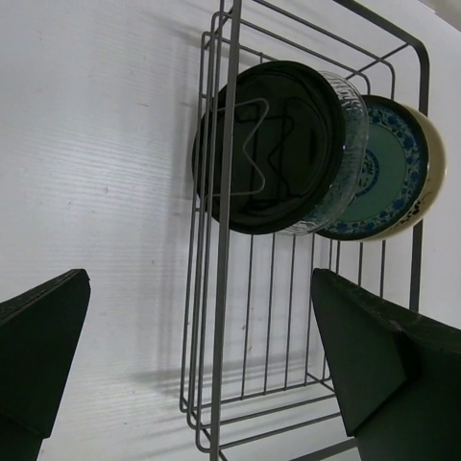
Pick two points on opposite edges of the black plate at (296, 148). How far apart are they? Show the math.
Physical size ≈ 13.8 cm
Opposite edges: (284, 227), (292, 62)
Size in pixels = √((292 - 284)² + (227 - 62)²) = 165 px
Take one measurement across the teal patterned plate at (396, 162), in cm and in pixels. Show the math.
Physical size ≈ 13.3 cm
Opposite edges: (361, 239), (404, 108)
Size in pixels = √((404 - 361)² + (239 - 108)²) = 138 px
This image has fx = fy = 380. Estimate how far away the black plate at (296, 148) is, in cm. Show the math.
Depth = focal length · physical size / size in pixels = 380 · 13.8 / 165 = 31.8 cm
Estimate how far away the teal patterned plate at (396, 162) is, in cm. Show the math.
Depth = focal length · physical size / size in pixels = 380 · 13.3 / 138 = 36.6 cm
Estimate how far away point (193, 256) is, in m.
0.384
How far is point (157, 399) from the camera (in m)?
0.364
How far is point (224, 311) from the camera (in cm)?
27.3
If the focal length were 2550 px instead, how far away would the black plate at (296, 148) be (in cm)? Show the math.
Depth = focal length · physical size / size in pixels = 2550 · 13.8 / 165 = 213.3 cm
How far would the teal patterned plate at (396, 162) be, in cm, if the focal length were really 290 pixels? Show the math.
Depth = focal length · physical size / size in pixels = 290 · 13.3 / 138 = 27.9 cm
